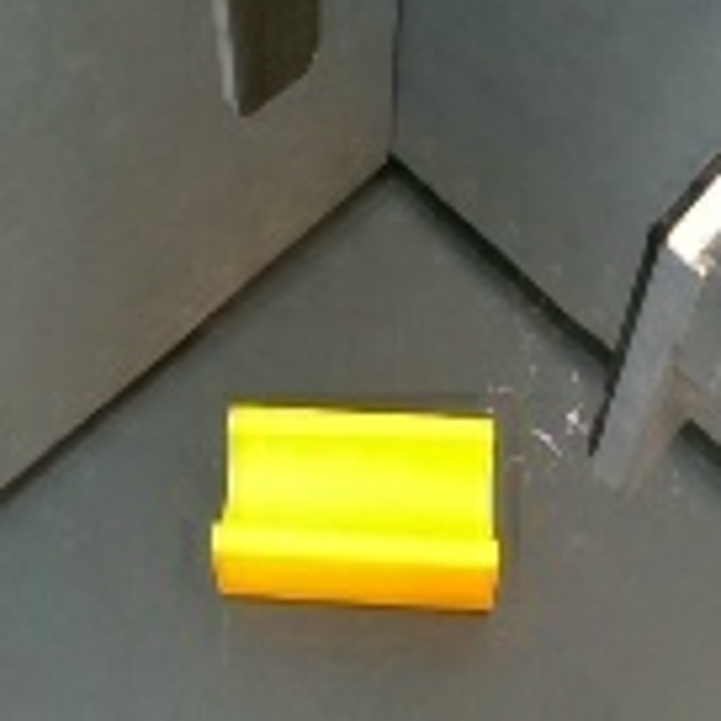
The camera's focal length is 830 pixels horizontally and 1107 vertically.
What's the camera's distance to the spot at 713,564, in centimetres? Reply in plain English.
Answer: Relative to the camera, the spot at 713,564 sits at a depth of 31.2 cm.
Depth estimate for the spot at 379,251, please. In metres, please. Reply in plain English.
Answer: The spot at 379,251 is at a depth of 0.392 m.
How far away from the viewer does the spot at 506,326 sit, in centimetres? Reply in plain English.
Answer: The spot at 506,326 has a depth from the camera of 37.0 cm.
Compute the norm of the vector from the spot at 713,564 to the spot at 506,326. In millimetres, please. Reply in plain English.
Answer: In the real scene, the spot at 713,564 and the spot at 506,326 are separated by 115 mm, point to point.
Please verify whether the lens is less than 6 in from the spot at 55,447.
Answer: No
